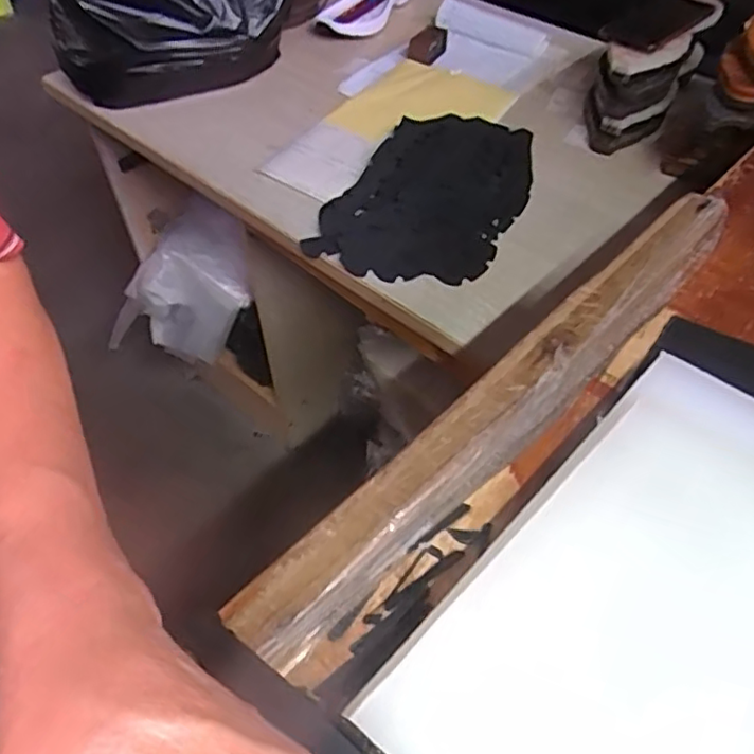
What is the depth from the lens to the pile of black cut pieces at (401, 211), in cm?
82.6
